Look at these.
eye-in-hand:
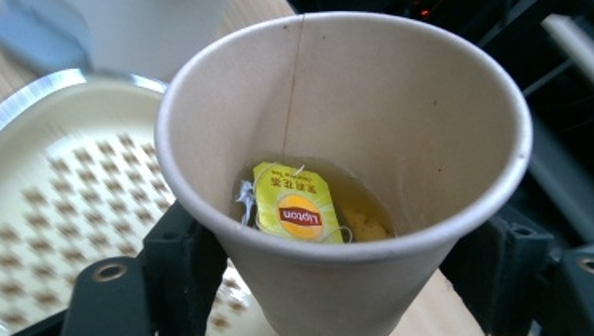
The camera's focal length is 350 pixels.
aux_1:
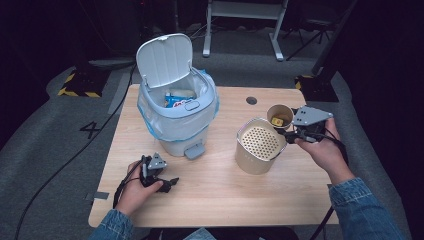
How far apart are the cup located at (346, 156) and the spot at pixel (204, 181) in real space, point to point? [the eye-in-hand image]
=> 6.1 cm.
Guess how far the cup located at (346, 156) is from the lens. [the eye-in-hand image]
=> 12.8 cm.
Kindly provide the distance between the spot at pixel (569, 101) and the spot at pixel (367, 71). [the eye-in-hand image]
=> 198.7 cm.
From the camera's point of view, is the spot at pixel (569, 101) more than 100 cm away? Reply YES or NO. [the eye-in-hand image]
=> YES.
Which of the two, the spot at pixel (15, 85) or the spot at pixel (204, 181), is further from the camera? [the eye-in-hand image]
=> The spot at pixel (15, 85).
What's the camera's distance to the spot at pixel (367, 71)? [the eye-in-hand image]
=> 9.6 cm.
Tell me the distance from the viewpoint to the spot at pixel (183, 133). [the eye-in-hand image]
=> 7.3 cm.
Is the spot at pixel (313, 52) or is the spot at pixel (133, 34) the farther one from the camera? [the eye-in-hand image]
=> The spot at pixel (133, 34).
